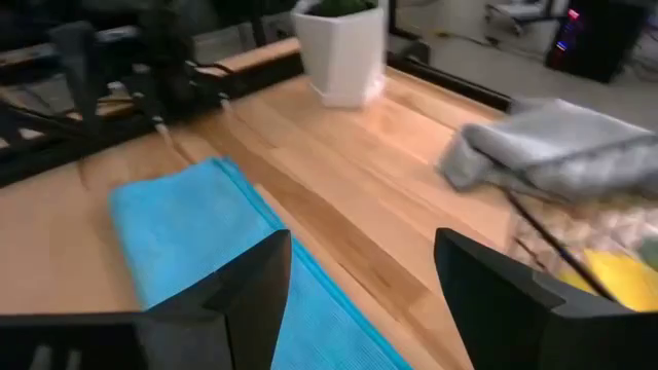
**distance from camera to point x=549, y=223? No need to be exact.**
The camera is separated from point x=549, y=223 by 0.35 meters.

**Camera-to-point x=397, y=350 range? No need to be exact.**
Along the camera's viewing axis, point x=397, y=350 is 0.26 meters out.

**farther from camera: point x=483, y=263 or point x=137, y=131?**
Of point x=483, y=263 and point x=137, y=131, the camera is farther from point x=137, y=131.

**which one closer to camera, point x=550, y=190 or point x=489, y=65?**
Looking at point x=550, y=190 and point x=489, y=65, the camera sits closer to point x=550, y=190.

